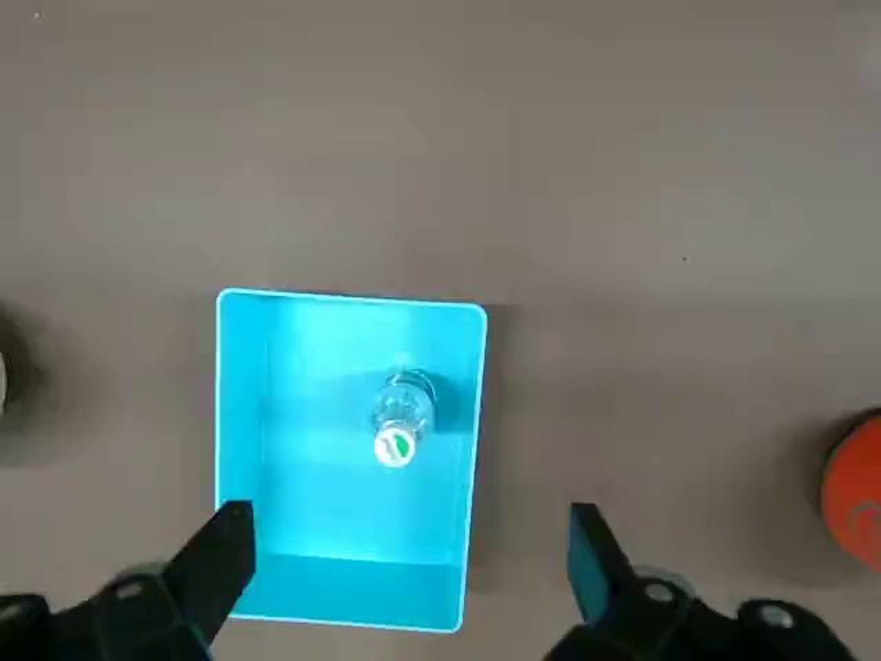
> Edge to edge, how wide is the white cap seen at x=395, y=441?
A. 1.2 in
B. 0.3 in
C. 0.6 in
A. 1.2 in
